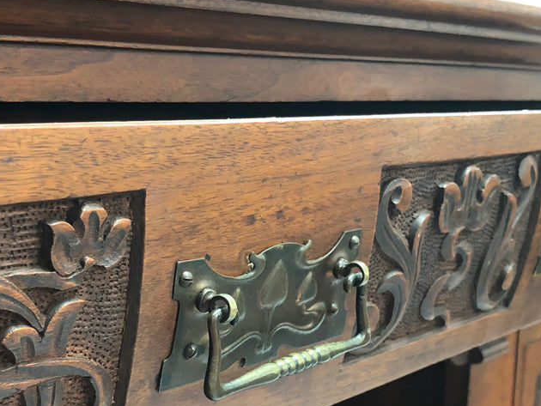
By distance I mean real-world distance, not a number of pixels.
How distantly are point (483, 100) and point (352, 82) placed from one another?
0.66 feet

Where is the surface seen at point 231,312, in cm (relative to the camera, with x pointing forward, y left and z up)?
(39, 2, -5)

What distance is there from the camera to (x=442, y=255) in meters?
0.56

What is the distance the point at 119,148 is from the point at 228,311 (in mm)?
99

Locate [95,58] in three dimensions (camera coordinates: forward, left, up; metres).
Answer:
(0.39, 0.08, 0.07)

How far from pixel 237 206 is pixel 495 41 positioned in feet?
0.94

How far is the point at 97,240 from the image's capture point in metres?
0.33

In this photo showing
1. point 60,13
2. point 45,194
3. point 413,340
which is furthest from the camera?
point 413,340

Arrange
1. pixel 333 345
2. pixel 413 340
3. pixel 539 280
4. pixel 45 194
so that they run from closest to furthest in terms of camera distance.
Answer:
pixel 45 194
pixel 333 345
pixel 413 340
pixel 539 280

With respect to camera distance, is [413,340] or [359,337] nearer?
[359,337]

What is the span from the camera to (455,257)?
1.90 ft

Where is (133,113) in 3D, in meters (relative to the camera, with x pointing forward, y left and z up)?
(0.48, 0.08, 0.05)

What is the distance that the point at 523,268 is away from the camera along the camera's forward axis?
2.14 ft

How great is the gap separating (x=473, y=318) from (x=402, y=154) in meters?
0.19

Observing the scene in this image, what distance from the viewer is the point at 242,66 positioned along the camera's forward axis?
46 cm

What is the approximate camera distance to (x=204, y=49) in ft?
1.43

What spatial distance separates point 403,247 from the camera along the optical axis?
52 cm

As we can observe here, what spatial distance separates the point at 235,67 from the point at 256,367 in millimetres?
161

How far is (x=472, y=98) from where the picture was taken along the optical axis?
2.07 ft

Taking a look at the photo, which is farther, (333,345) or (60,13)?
(333,345)

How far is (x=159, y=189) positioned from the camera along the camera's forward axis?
35 centimetres

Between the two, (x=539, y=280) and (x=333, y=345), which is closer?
(x=333, y=345)

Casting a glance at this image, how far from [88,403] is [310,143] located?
0.17 meters
